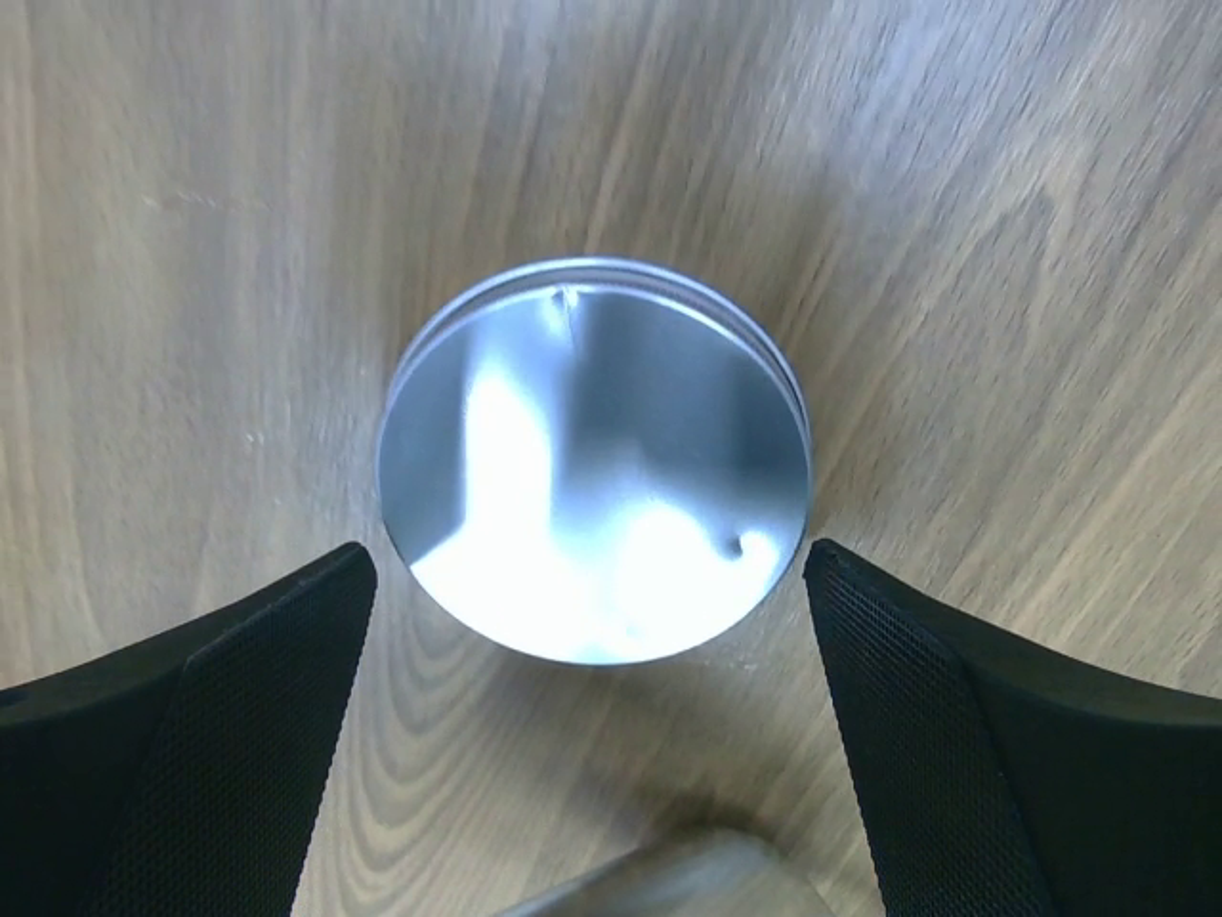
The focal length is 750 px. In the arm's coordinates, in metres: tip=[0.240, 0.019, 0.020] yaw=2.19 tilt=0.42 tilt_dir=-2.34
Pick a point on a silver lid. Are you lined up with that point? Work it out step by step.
Silver lid: at (596, 467)
Spot straight below the gripper: (585, 561)
Gap right in the picture ≈ 0.003 m
Gap up in the picture ≈ 0.023 m
Picture right, in the arm's axes = (cos(yaw), sin(yaw)) = (cos(2.19), sin(2.19)) = (-0.580, 0.814)
Picture up, in the arm's axes = (-sin(yaw), cos(yaw)) = (-0.814, -0.580)
Move = gap right × picture right + gap up × picture up = 0.003 × (-0.580, 0.814) + 0.023 × (-0.814, -0.580) = (-0.020, -0.011) m
Goal = tip + move = (0.240, 0.019) + (-0.020, -0.011) = (0.220, 0.008) m
Length of the move = √((-0.020)² + (-0.011)²) = 0.023 m
Lined up (within 0.02 m)? 0.023 ≥ 0.02, so no
